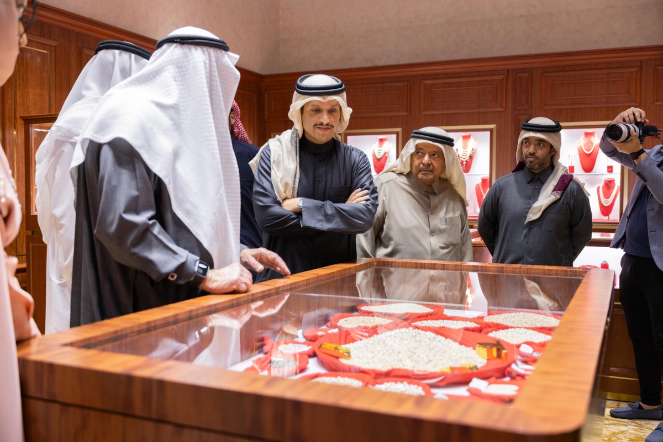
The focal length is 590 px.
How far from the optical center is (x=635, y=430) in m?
3.40

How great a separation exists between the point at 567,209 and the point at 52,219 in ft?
9.00

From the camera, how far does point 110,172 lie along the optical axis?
60.1 inches

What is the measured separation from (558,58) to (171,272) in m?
5.54

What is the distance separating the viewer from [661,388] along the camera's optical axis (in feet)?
11.8

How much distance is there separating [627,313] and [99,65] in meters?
3.18

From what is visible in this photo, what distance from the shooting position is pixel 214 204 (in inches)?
67.1

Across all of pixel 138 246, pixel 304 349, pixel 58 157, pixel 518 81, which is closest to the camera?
pixel 304 349

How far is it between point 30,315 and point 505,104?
5.86 metres

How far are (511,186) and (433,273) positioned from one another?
1592mm

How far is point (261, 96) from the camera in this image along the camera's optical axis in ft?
24.1

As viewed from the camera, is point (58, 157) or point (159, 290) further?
point (58, 157)

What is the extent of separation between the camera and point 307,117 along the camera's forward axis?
2721mm

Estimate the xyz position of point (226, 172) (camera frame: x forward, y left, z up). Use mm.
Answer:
(1816, 324, 148)

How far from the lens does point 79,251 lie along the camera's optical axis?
170cm

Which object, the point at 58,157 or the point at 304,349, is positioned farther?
the point at 58,157

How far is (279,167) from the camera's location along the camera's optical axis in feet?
8.72

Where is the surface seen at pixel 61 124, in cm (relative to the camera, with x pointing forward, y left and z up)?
(220, 101, 36)

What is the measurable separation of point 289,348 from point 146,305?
0.62 meters

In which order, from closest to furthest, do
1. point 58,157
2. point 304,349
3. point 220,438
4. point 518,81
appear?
1. point 220,438
2. point 304,349
3. point 58,157
4. point 518,81

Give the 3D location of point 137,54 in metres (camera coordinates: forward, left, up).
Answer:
(2.37, 0.78, 0.67)

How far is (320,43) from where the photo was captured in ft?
24.6

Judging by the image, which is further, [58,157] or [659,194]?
[659,194]
